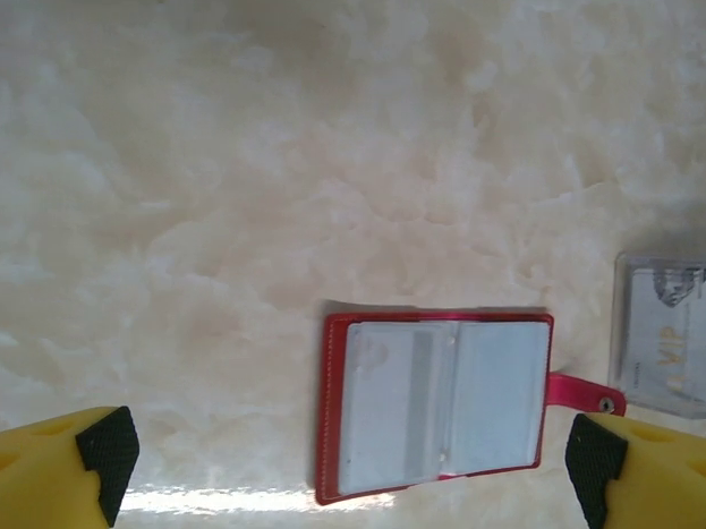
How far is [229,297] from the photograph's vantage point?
0.725 ft

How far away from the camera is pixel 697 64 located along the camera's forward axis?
33.3cm

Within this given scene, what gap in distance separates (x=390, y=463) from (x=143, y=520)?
0.13 m

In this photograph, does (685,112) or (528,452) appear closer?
(528,452)

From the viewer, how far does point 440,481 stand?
0.27 meters

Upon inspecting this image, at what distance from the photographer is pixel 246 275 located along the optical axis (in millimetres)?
223

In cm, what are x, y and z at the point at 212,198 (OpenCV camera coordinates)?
(-6.8, -3.2, 21.5)

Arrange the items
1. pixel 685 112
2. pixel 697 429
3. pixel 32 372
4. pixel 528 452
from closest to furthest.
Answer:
pixel 32 372 → pixel 528 452 → pixel 685 112 → pixel 697 429

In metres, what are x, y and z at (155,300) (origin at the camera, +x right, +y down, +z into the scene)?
(-0.093, 0.017, 0.209)

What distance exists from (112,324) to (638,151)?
35.1cm

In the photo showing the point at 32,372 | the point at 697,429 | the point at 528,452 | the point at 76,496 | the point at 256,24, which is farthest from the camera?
the point at 697,429

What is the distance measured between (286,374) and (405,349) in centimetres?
6.7

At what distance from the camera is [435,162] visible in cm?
25.8

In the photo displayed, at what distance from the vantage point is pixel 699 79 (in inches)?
13.17

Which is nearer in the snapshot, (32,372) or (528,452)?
(32,372)

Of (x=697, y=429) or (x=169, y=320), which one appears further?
(x=697, y=429)

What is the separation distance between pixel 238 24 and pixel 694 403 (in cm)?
36.4

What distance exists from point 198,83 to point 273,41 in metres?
0.04

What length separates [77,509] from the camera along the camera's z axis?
0.244 ft

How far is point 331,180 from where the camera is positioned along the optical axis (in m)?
0.24

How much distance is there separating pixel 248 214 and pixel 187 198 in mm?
30

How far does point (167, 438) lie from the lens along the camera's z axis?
0.21 m

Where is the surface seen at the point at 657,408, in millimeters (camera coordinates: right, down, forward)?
(212, 100, 307)
